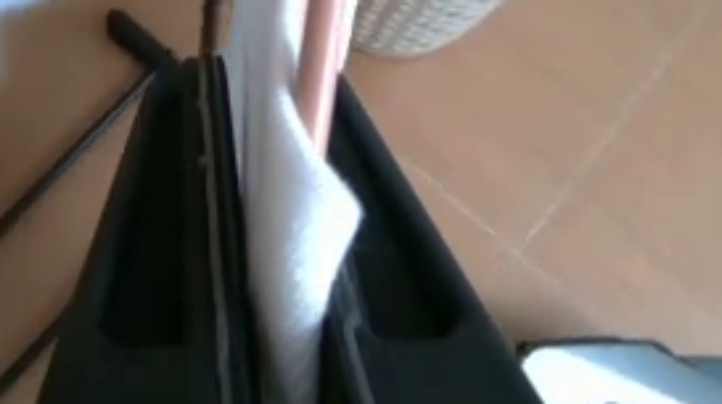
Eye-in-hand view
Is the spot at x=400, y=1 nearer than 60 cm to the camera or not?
No
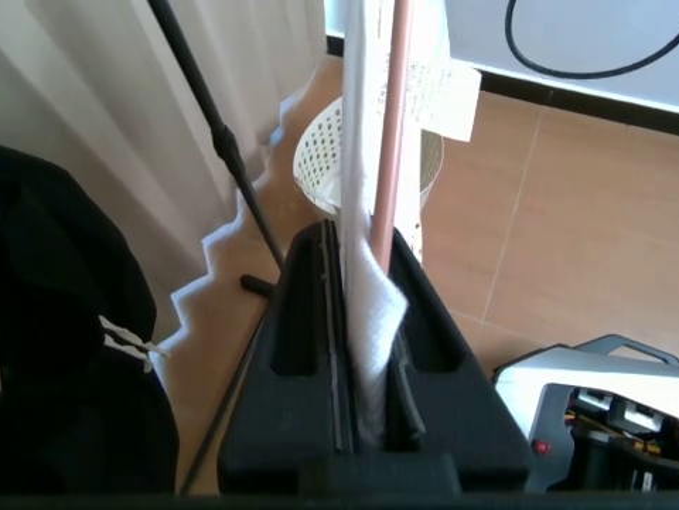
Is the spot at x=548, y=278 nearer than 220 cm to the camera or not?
Yes
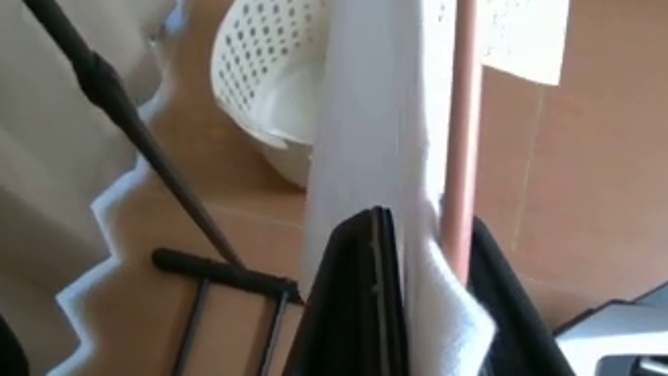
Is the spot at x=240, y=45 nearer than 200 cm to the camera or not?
Yes
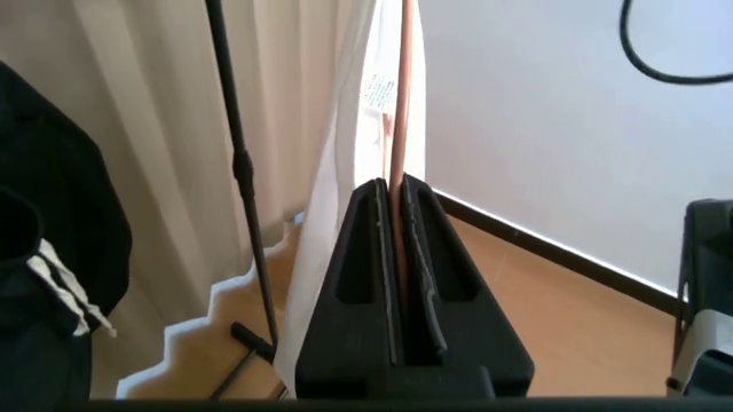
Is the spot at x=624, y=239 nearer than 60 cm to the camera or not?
No
